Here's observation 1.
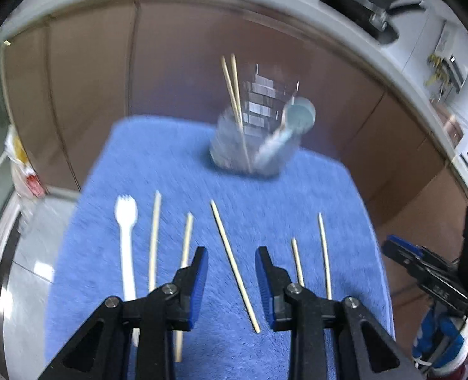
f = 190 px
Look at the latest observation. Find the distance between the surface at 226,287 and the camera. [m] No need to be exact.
It's about 0.22 m away.
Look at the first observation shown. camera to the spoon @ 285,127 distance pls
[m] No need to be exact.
Its depth is about 0.30 m.
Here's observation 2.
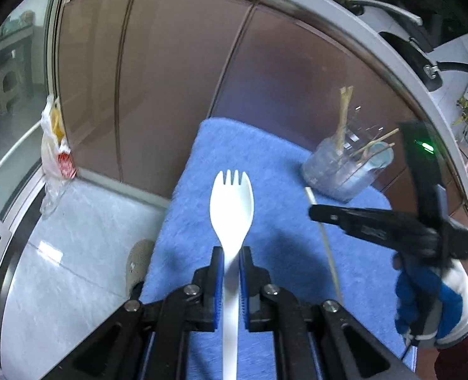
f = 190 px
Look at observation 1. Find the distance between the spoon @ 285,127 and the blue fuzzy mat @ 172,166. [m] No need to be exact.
roughly 0.20 m
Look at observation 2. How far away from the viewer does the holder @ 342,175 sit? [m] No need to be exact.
Estimated at 0.31 m.
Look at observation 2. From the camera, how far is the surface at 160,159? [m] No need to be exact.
0.54 m.
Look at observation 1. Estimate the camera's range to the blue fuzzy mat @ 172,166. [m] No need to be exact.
It's roughly 0.31 m from the lens.
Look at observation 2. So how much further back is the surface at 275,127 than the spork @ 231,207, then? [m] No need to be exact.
Estimated 0.30 m.
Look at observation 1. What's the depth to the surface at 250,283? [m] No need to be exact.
Depth: 0.23 m.
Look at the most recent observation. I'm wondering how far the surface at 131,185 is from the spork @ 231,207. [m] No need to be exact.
About 0.64 m.
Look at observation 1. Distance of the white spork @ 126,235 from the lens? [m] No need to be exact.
The depth is 0.21 m.
